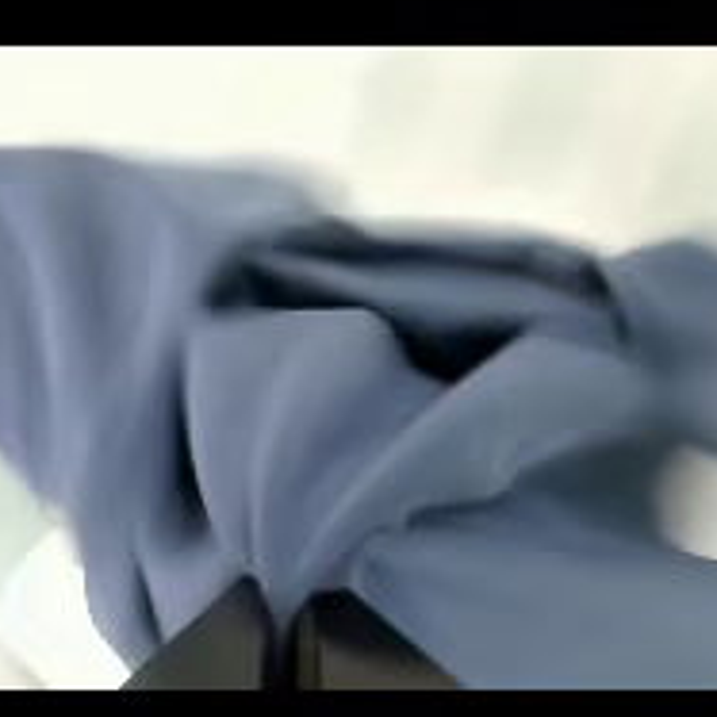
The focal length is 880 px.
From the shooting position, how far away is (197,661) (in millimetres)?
135

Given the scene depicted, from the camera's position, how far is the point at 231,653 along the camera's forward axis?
140mm

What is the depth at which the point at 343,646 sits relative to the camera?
146 mm

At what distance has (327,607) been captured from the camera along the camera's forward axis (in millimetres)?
163
